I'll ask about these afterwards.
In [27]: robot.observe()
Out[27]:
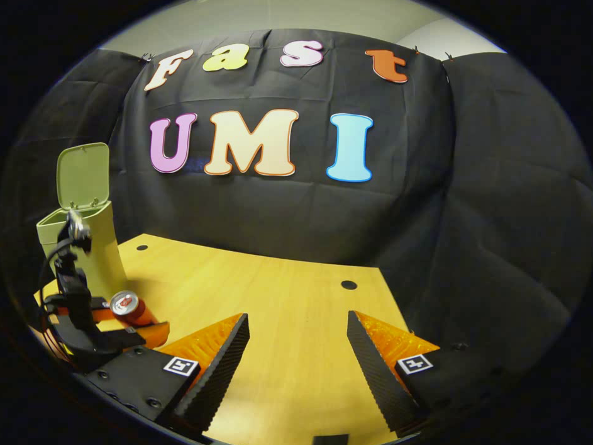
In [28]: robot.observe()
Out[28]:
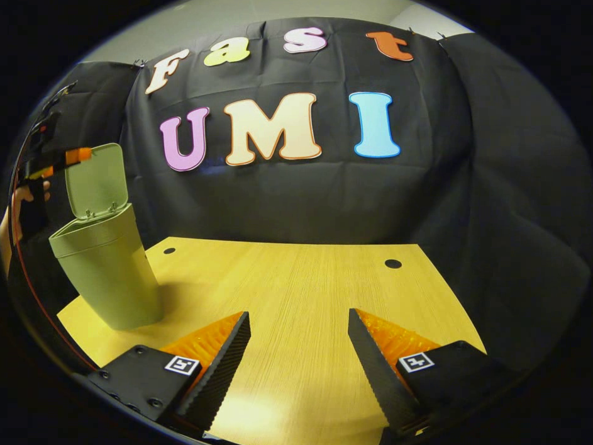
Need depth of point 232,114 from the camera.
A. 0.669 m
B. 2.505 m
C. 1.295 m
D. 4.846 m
A.
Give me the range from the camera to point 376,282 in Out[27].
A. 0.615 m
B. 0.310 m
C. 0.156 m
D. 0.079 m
A.
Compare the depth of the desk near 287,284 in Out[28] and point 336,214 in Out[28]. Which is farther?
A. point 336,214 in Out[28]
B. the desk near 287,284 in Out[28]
A.
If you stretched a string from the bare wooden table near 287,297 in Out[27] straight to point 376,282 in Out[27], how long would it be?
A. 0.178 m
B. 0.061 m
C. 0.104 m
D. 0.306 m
D.
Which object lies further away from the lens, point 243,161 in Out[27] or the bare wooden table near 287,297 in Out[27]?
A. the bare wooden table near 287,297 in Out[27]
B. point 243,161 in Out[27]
B.
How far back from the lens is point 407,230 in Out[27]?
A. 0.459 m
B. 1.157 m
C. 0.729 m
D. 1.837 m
C.
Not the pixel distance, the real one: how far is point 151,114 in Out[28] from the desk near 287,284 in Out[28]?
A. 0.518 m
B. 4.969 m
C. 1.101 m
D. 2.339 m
C.
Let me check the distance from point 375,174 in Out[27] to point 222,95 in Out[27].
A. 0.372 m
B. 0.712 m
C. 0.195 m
B.
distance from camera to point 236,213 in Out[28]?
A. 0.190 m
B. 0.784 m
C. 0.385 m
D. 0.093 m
B.
